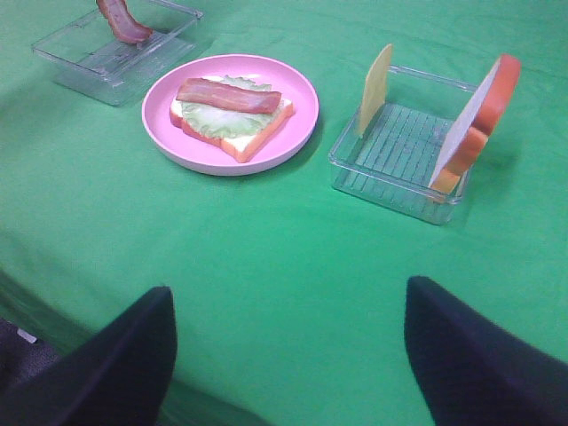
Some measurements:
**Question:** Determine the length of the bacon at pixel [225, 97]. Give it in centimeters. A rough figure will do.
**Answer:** Looks like 12 centimeters.

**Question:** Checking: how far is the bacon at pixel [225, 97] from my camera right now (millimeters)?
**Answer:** Its depth is about 520 millimeters.

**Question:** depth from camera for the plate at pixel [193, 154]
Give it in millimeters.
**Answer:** The depth is 497 millimeters.

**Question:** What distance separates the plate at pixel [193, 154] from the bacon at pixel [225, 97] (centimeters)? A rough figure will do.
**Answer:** About 8 centimeters apart.

